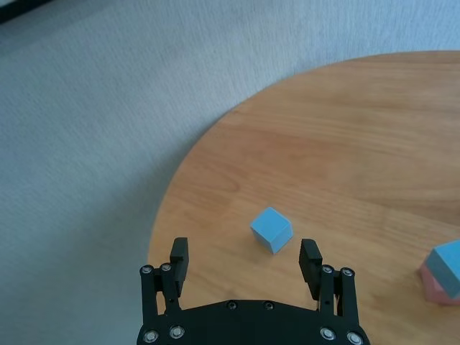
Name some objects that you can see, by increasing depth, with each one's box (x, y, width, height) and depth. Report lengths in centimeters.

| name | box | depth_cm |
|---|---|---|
| blue cube | [426, 240, 34, 59] | 19.8 |
| pink cube | [419, 262, 41, 43] | 22.0 |
| blue cube | [251, 207, 42, 47] | 28.5 |

